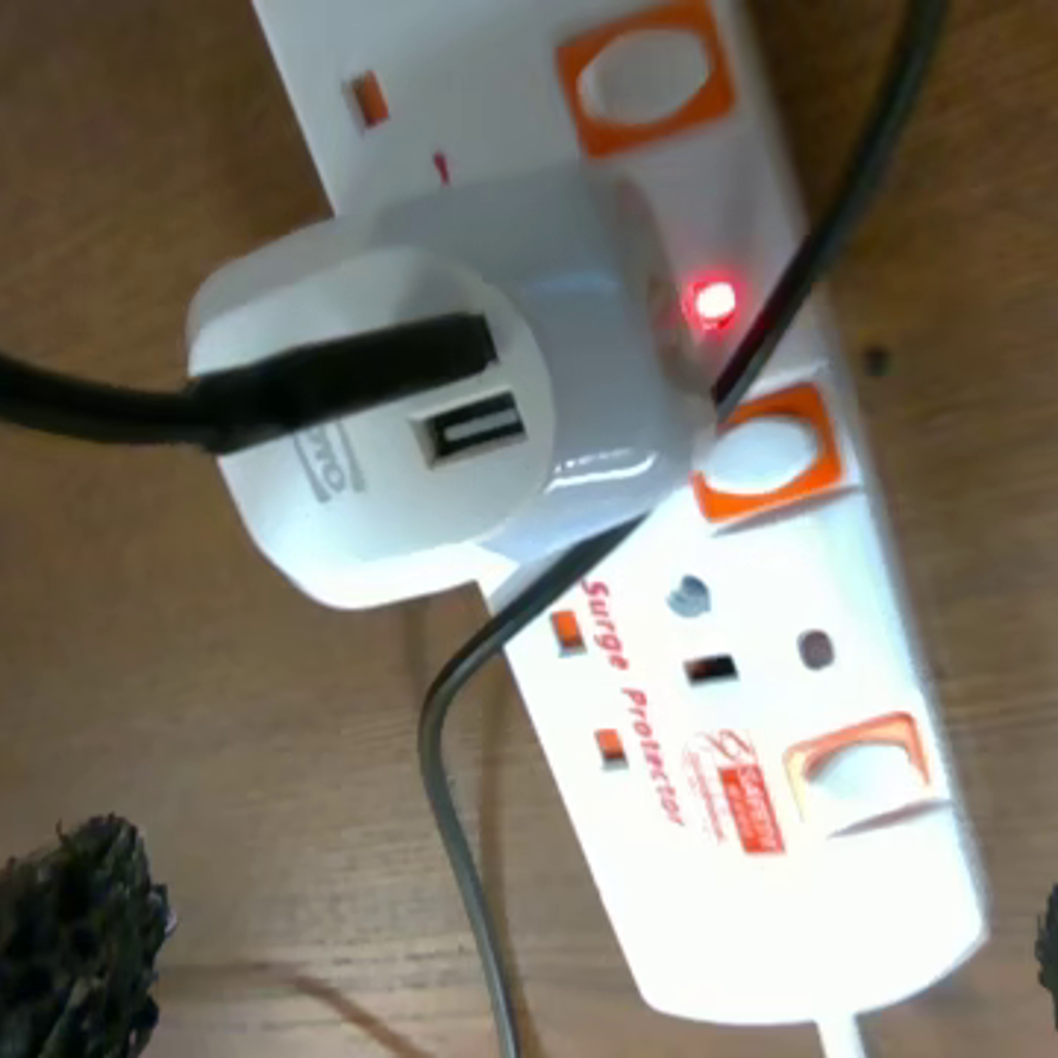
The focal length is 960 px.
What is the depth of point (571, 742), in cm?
16.6
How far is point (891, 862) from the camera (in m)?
0.154
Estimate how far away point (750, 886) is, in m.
0.163
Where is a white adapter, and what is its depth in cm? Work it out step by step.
Location: (456, 483)
Edges: (393, 206), (509, 567)
Size in the image = √((509 - 393)² + (567 - 206)²) = 379 px
Real size ≈ 4.6 cm
Depth = focal length · real size / size in the image = 960 · 4.6 / 379 = 11.7 cm
